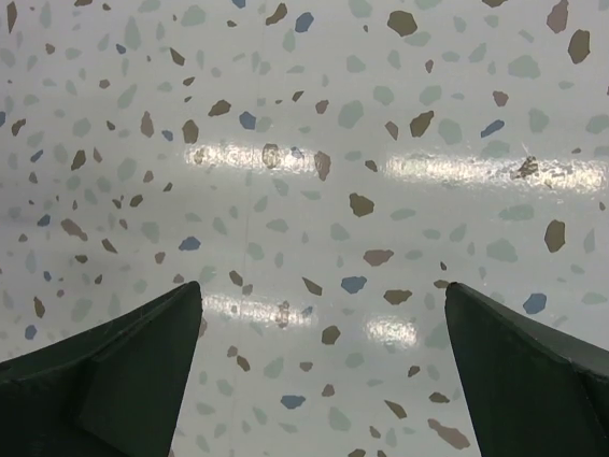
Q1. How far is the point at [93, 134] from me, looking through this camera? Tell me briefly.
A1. 14.5 in, roughly.

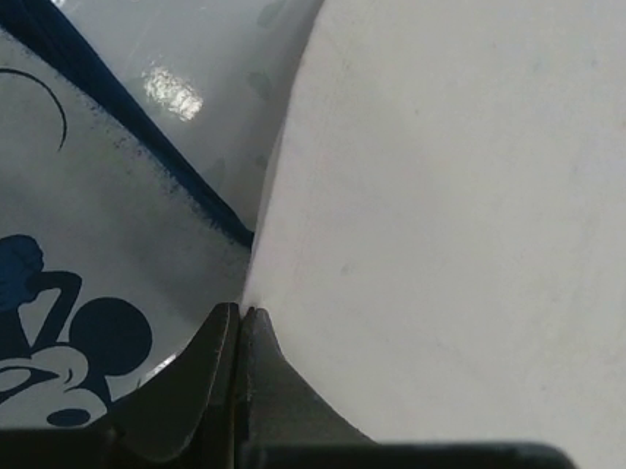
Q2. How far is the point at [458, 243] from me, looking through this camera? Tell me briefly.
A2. 10.6 in, roughly.

